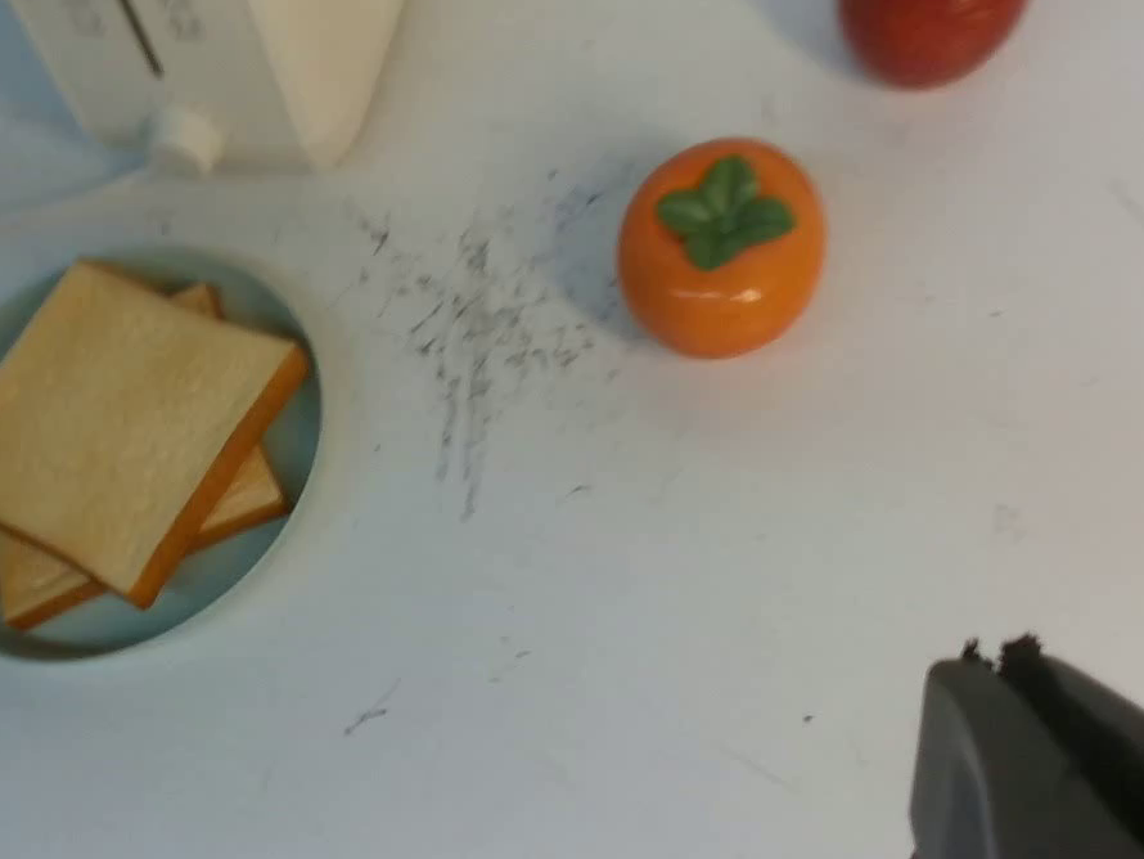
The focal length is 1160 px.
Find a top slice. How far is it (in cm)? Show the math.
Location: (94, 449)
Endpoints: (31, 541), (185, 310)
Size in the image = √((185 - 31)² + (541 - 310)²) = 278 px
Actual size ≈ 11.1 cm
Distance from the camera = focal length · actual size / size in the image = 1160 · 11.1 / 278 = 46.3 cm
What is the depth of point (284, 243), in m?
0.55
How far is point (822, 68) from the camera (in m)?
0.55
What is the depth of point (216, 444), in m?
0.46
